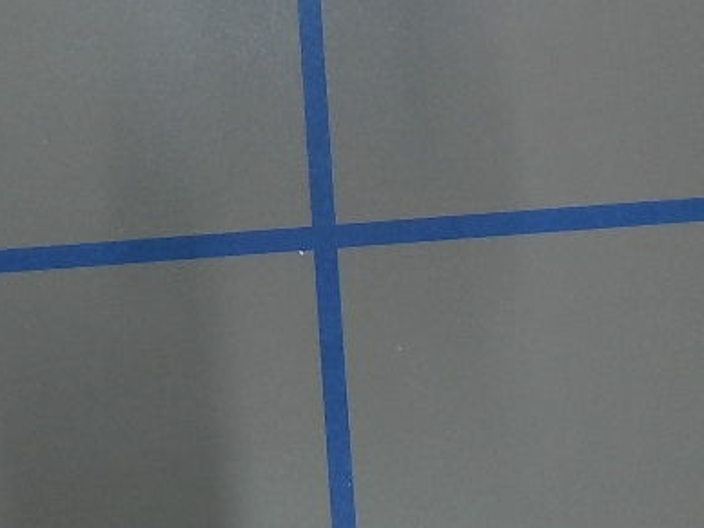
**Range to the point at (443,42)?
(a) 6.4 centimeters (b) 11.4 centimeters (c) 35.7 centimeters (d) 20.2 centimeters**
c

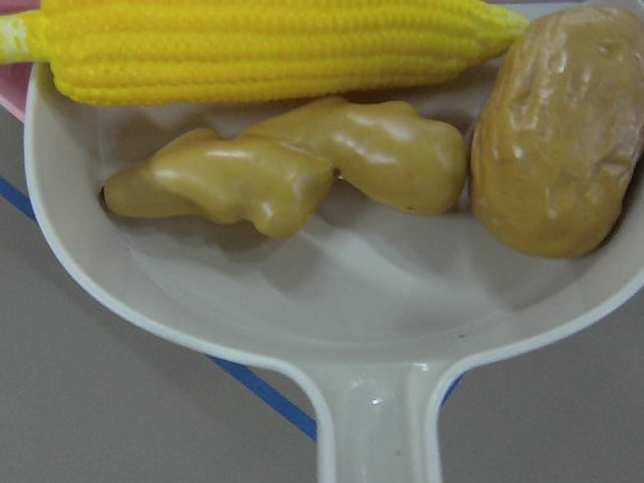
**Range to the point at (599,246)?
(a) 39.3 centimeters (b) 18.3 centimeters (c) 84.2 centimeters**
b

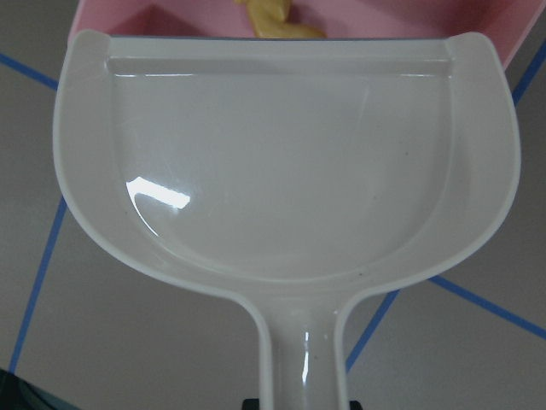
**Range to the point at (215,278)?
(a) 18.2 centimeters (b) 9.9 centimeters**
a

